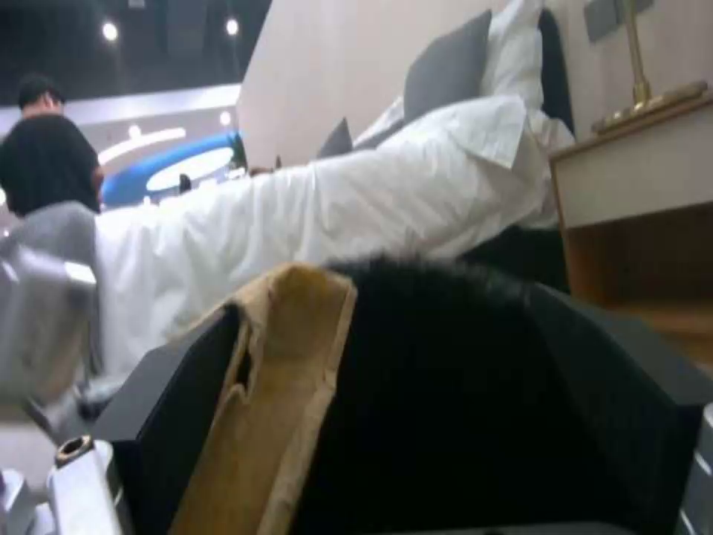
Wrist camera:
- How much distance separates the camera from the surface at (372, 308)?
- ~23 cm
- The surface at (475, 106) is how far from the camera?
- ~93 cm
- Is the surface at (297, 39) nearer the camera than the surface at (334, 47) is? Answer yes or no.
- no
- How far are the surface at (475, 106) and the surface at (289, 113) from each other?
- ~266 cm
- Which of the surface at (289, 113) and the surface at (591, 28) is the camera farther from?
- the surface at (289, 113)
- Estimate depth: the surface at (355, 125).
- ~245 cm
